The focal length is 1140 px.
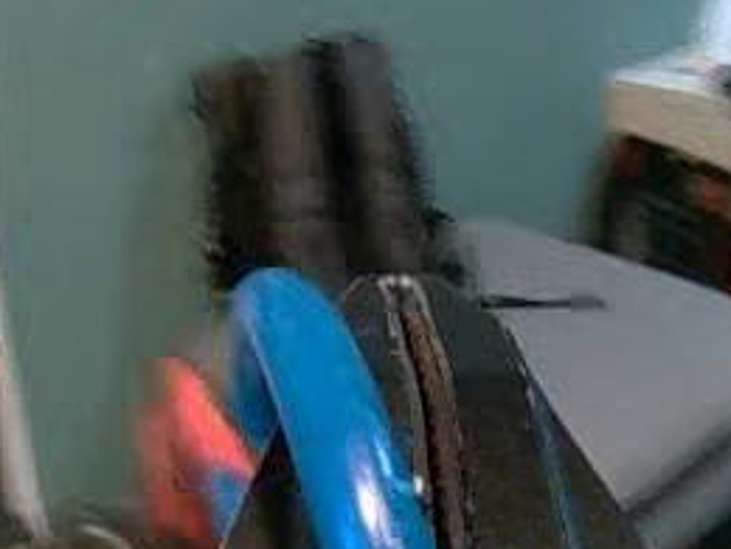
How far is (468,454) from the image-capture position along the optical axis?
8.5 centimetres

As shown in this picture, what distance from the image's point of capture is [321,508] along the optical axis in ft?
0.250

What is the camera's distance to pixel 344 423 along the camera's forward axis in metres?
0.078

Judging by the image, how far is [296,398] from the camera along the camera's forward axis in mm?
80

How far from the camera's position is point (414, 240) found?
4.045 ft

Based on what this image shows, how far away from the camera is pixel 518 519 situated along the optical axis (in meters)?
0.082
